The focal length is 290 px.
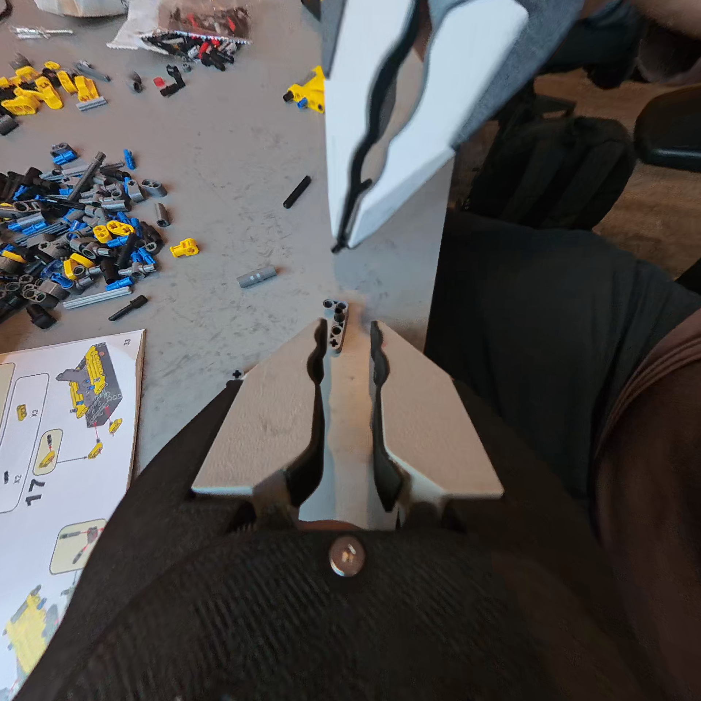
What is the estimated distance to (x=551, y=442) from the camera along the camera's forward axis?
24.3 centimetres

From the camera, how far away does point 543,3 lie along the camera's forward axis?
9.4 cm

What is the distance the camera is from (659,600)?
0.558 feet

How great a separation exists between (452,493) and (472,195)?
0.869m

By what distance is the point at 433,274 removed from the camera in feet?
0.615

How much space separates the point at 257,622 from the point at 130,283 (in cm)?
20.8

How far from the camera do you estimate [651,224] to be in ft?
3.376

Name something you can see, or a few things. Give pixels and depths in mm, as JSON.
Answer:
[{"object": "grey L-shaped beam", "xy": [336, 326], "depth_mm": 169}, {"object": "grey tube", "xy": [257, 276], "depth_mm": 183}, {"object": "black axle", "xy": [296, 191], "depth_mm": 209}, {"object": "booklet", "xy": [57, 436], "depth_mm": 155}]

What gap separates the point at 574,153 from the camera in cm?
58.5

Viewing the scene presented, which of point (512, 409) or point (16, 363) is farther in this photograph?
point (512, 409)

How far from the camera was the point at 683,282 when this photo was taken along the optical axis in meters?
0.365

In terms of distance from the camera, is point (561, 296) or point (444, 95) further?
point (561, 296)

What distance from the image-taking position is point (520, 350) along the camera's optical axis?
263 millimetres

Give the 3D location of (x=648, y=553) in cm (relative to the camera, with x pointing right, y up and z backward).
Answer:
(18.2, -12.4, -18.0)

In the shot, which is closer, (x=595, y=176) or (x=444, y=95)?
(x=444, y=95)

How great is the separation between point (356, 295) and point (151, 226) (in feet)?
0.490

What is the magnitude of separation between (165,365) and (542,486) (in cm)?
18.4

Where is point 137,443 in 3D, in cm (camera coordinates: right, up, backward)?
(-11.2, -4.9, -15.5)
